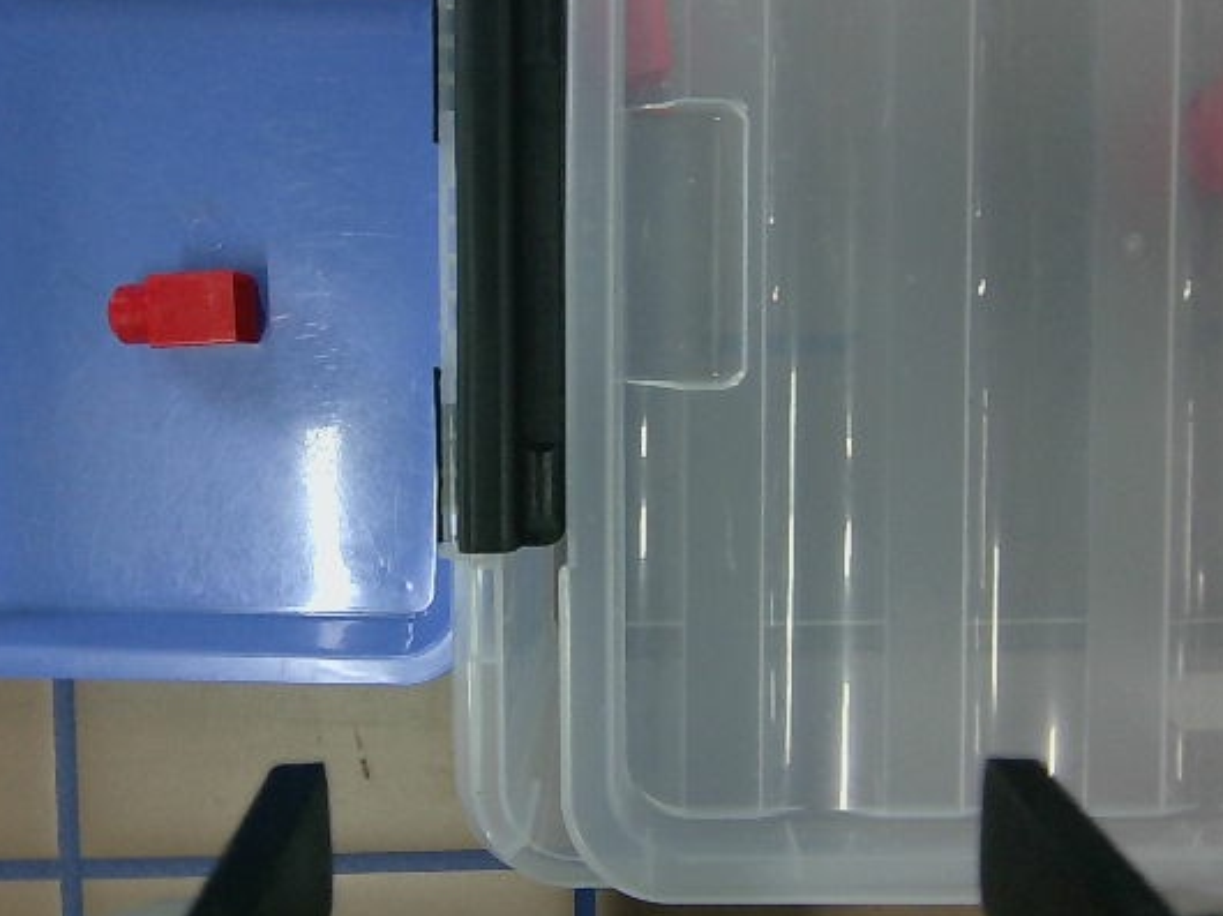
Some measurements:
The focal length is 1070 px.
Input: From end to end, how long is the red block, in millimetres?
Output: approx. 63 mm
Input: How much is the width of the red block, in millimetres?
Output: approx. 33 mm
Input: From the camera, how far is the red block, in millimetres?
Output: approx. 456 mm
